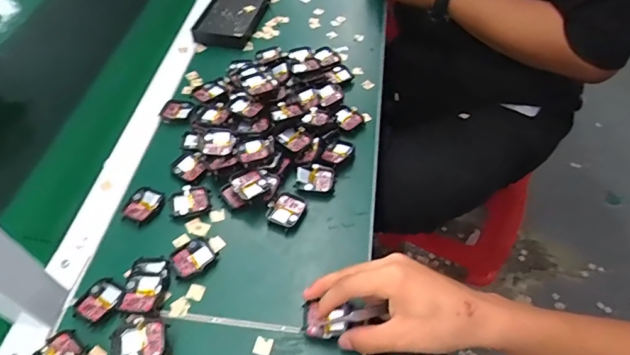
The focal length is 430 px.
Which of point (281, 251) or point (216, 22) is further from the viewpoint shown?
point (216, 22)

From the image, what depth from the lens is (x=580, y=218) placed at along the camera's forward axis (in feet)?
4.454

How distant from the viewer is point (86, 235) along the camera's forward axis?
484mm

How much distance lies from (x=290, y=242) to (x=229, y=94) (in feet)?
0.755

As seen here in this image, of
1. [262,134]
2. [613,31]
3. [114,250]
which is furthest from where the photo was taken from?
[613,31]

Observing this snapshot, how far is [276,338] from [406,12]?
59.3cm

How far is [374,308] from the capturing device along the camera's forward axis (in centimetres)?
38.9

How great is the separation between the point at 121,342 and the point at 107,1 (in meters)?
1.750

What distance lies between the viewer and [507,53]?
2.203ft

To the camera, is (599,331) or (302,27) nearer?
(599,331)

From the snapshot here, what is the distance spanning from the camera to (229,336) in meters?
0.413

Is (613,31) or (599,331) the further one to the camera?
(613,31)

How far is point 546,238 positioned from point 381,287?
1144 millimetres

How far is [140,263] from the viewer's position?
0.451 metres

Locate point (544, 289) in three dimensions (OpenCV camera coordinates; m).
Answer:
(0.643, 0.315, 1.219)

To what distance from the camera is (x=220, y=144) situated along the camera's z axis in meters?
0.526

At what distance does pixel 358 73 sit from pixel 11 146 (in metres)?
1.108

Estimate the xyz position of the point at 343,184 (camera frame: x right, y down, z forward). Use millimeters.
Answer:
(34, 8, 523)

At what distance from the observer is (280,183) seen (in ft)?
1.681

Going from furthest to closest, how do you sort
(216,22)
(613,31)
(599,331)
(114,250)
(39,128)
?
(39,128)
(216,22)
(613,31)
(114,250)
(599,331)

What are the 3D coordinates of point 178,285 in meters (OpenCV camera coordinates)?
(-0.141, 0.111, 0.446)

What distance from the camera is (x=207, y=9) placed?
74.5 centimetres

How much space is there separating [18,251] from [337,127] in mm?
362
